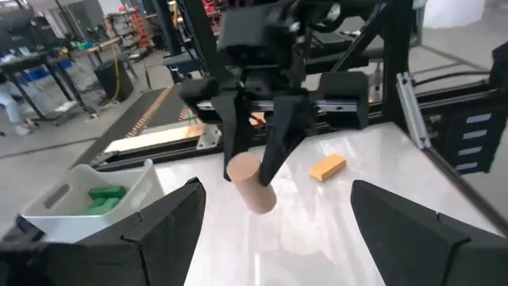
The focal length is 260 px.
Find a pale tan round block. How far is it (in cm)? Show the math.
Position in the image: (258, 195)
Edges: (237, 155), (265, 212)
Size in pixels = √((265 - 237)² + (212 - 155)²) = 64 px
Physical size ≈ 5.9 cm
Distance from the camera = focal length × physical size / size in pixels = 260 × 5.9 / 64 = 24.0 cm
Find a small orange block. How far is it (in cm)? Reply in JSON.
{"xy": [332, 163], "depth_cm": 45.5}
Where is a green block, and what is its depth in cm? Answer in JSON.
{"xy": [109, 191], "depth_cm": 52.1}
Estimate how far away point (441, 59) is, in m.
2.622
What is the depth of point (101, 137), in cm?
301.3
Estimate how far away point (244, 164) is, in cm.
21.6
